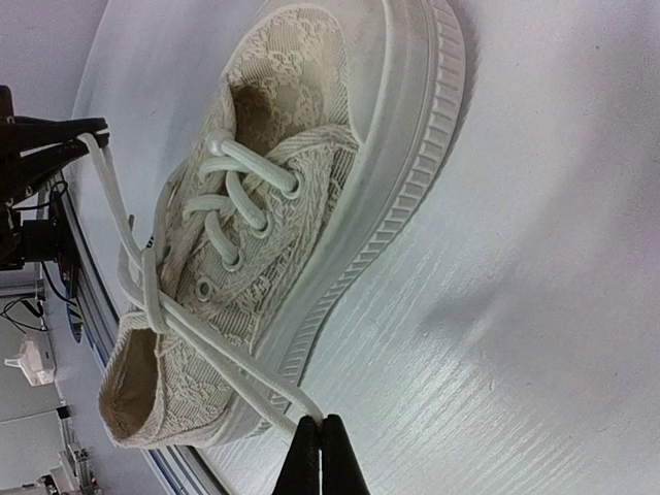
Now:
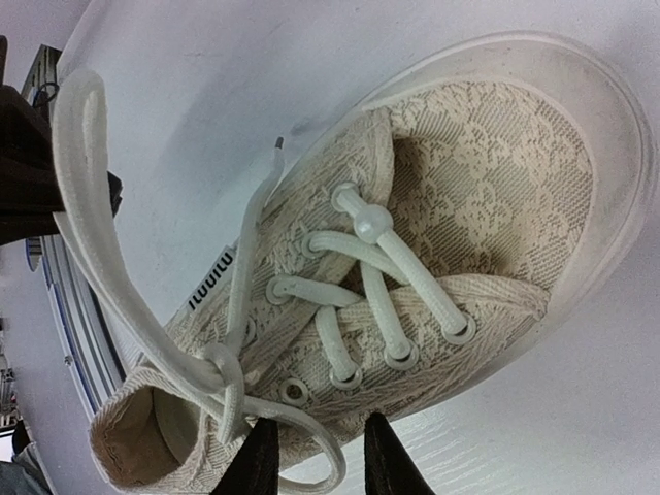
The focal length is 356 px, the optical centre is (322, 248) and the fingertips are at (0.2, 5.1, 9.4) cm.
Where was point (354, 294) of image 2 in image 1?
[223, 196]
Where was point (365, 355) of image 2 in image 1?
[240, 236]
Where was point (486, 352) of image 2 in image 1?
[318, 194]
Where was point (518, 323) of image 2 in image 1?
[331, 158]
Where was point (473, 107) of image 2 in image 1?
[265, 41]
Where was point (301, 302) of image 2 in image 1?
[195, 215]
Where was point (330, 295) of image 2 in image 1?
[210, 202]
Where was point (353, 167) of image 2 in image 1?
[214, 119]
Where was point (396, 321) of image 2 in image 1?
[248, 200]
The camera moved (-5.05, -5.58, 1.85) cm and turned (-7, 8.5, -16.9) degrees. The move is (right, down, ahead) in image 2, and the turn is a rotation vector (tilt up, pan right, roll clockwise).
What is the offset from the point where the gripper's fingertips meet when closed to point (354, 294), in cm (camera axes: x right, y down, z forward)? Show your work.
Same point in image 1: (223, 196)
Lens distortion: small
Without the rotation = (223, 196) rotated by (7, -8.5, 16.9) degrees = (188, 110)
Disparity in y = 110 - 294 = -184 px
Pixels from centre = 110 - 248 = -138 px
Depth = (focal length * move down - pixels from centre * move ahead) / disparity = (356 * (-5.58) - (-138) * 1.85) / (-184) = (-1986.48 - (-255.3)) / (-184) = -1731.18 / (-184) = 9.4 cm
Right of the camera = (x - centre x) * depth / focal length = (354 - 322) * 9.4 / 356 = 0.8 cm
Down from the camera = (y - centre y) * depth / focal length = (294 - 248) * 9.4 / 356 = 1.2 cm
Offset = (right, down, depth) - fingertips = (0.8, 1.2, 9.4) - (0.2, 5.1, 9.4) = (0.6, -3.9, 0.0) cm
Would closing now pinch that exact spot? no
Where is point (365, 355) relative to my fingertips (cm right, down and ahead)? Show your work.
Same point in image 1: (240, 236)
Lens distortion: small
Without the rotation = (240, 236) rotated by (7, -8.5, 16.9) degrees = (195, 158)
Disparity in y = 158 - 355 = -197 px
Pixels from centre = 158 - 248 = -90 px
Depth = (focal length * move down - pixels from centre * move ahead) / disparity = (356 * (-5.58) - (-90) * 1.85) / (-197) = (-1986.48 - (-166.5)) / (-197) = -1819.98 / (-197) = 9.2 cm
Right of the camera = (x - centre x) * depth / focal length = (365 - 322) * 9.2 / 356 = 1.1 cm
Down from the camera = (y - centre y) * depth / focal length = (355 - 248) * 9.2 / 356 = 2.8 cm
Offset = (right, down, depth) - fingertips = (1.1, 2.8, 9.2) - (0.2, 5.1, 9.4) = (0.9, -2.3, -0.2) cm
Would closing now pinch that exact spot? no
